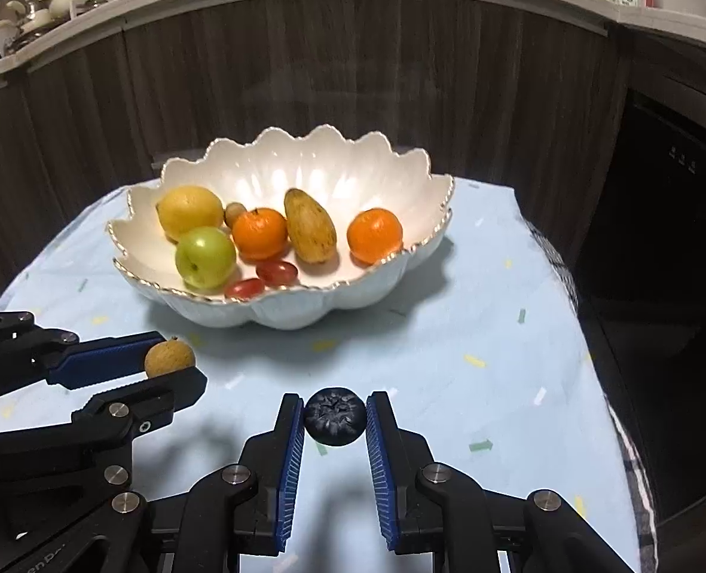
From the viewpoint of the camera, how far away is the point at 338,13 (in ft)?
1.654

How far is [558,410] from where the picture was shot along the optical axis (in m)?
0.191

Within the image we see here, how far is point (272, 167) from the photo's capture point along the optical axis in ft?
1.268

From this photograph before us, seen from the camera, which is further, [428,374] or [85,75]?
[85,75]

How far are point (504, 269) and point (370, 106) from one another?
0.461m

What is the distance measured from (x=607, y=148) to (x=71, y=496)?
0.838 metres

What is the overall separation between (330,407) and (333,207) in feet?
0.936

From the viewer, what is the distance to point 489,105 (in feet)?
1.923

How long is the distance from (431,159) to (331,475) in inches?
24.76

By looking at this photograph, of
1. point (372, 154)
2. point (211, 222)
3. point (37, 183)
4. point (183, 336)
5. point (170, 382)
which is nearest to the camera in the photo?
point (170, 382)

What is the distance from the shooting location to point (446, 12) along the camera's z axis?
48.4 cm

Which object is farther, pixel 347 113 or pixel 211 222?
pixel 347 113

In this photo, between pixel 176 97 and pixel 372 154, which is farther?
pixel 176 97

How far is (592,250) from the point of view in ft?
2.182

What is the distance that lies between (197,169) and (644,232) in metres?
0.677

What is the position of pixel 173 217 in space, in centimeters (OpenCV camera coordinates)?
(-15.3, -6.2, 28.7)

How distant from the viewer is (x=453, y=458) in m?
0.176

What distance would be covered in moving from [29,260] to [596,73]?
1.368 meters

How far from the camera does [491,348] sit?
0.761 feet

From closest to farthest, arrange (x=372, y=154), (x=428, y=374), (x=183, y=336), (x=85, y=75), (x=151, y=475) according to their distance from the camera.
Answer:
(x=151, y=475) → (x=428, y=374) → (x=183, y=336) → (x=372, y=154) → (x=85, y=75)

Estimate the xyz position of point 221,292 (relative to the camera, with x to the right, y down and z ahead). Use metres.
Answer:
(-0.100, 0.004, 0.270)

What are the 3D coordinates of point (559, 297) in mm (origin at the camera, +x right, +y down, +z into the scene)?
(163, 7, 259)

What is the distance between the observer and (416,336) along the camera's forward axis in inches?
9.56
